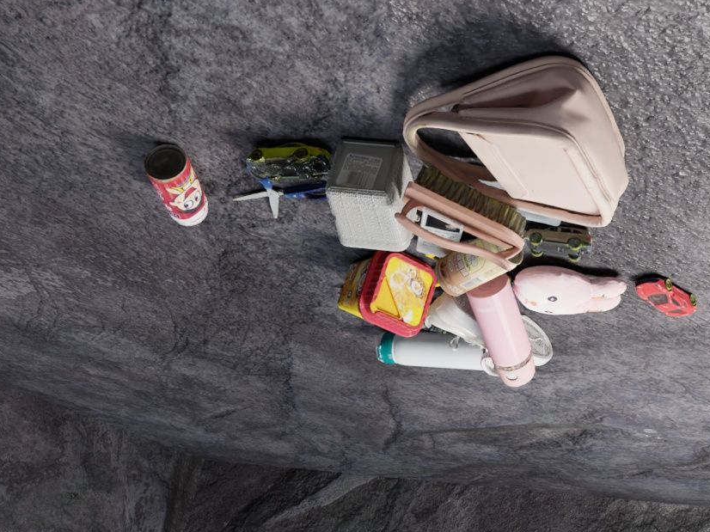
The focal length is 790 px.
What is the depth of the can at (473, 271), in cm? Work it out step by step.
Edges: (444, 291), (520, 250)
True size across the view ≈ 11.7 cm
Size in pixels = √((520 - 444)² + (291 - 250)²) = 86 px
Distance = focal length × true size / size in pixels = 790 × 11.7 / 86 = 107.5 cm
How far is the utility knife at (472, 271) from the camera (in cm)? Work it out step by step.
Edges: (442, 289), (520, 252)
True size across the view ≈ 12.8 cm
Size in pixels = √((520 - 442)² + (289 - 252)²) = 86 px
Distance = focal length × true size / size in pixels = 790 × 12.8 / 86 = 117.6 cm
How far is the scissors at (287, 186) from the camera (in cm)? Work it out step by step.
Edges: (234, 198), (325, 187)
True size across the view ≈ 12.1 cm
Size in pixels = √((325 - 234)² + (198 - 187)²) = 92 px
Distance = focal length × true size / size in pixels = 790 × 12.1 / 92 = 103.9 cm
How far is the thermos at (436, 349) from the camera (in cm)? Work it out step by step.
Edges: (376, 346), (483, 353)
True size across the view ≈ 19.8 cm
Size in pixels = √((483 - 376)² + (353 - 346)²) = 107 px
Distance = focal length × true size / size in pixels = 790 × 19.8 / 107 = 146.2 cm
